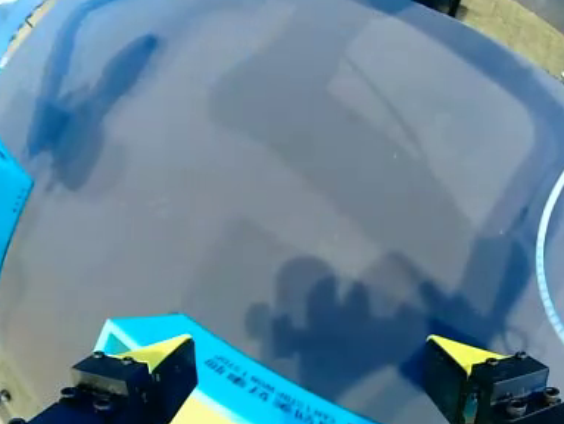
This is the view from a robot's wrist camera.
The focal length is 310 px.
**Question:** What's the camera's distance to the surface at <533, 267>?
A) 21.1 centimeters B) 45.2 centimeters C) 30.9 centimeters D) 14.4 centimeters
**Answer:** C) 30.9 centimeters

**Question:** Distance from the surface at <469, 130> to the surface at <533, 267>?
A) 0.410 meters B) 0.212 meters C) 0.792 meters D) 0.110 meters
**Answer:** B) 0.212 meters

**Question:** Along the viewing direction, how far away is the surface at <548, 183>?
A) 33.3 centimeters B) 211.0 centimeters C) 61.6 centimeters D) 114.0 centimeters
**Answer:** A) 33.3 centimeters

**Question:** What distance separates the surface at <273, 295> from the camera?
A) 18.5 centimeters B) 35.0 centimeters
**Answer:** B) 35.0 centimeters

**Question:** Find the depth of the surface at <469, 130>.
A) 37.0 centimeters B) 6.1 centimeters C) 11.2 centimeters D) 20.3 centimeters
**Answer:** A) 37.0 centimeters

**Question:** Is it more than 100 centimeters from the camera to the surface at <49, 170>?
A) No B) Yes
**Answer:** A) No

